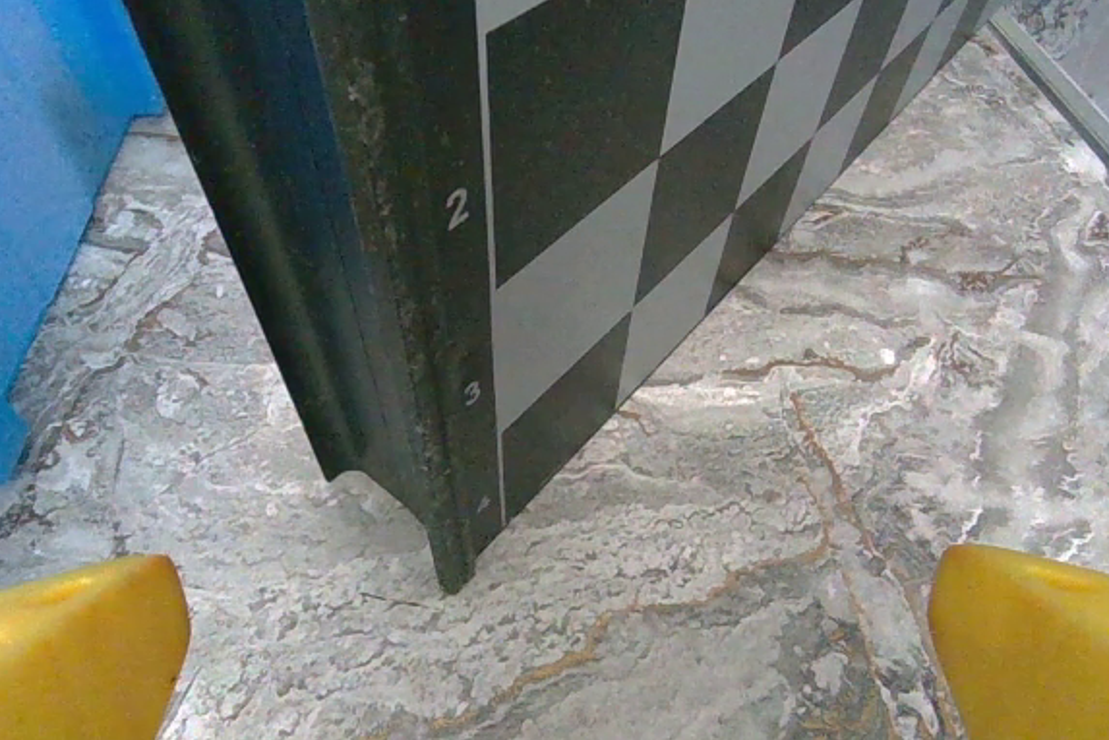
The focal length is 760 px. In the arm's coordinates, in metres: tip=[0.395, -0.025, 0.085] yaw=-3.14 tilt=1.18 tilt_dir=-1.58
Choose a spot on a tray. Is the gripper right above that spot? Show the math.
Tray: at (8, 128)
Spot straight below the gripper: (552, 728)
Offset right in the picture ~ -0.131 m
Offset up in the picture ~ 0.118 m
Picture right, in the arm's axes = (cos(yaw), sin(yaw)) = (cos(-3.14), sin(-3.14)) = (-1.000, -0.002)
Picture up, in the arm's axes = (-sin(yaw), cos(yaw)) = (0.002, -1.000)
Move = offset right * picture right + offset up * picture up = -0.131 * (-1.000, -0.002) + 0.118 * (0.002, -1.000) = (0.131, -0.118) m
Target = tip + move = (0.395, -0.025) + (0.131, -0.118) = (0.526, -0.143) m
Distance to move = sqrt(0.131**2 + (-0.118)**2) = 0.176 m
Lined up (within 0.02 m)? 0.176 >= 0.02, so no
